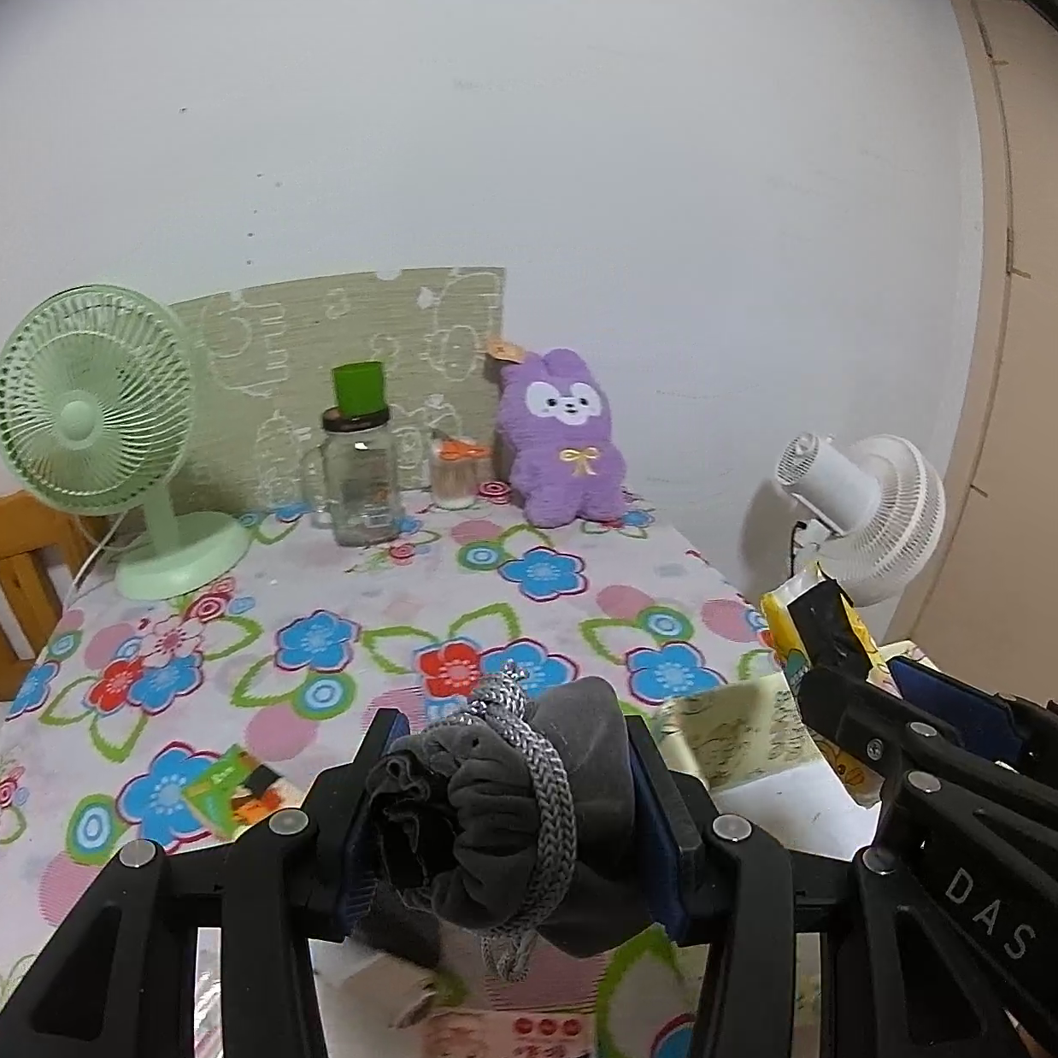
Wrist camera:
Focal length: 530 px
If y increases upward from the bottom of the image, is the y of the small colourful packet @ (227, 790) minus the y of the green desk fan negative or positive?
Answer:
negative
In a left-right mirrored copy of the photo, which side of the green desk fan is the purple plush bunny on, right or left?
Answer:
left
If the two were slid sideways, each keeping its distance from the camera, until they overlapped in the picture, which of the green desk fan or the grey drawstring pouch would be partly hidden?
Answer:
the green desk fan
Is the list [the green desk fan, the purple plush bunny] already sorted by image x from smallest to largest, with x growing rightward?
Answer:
yes
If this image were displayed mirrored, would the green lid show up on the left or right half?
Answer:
right
